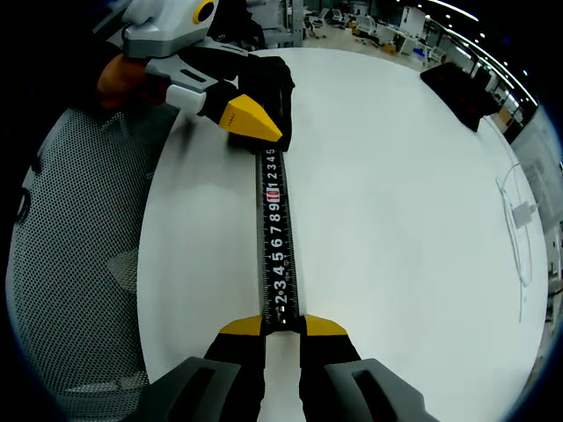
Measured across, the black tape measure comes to 2.3 cm.
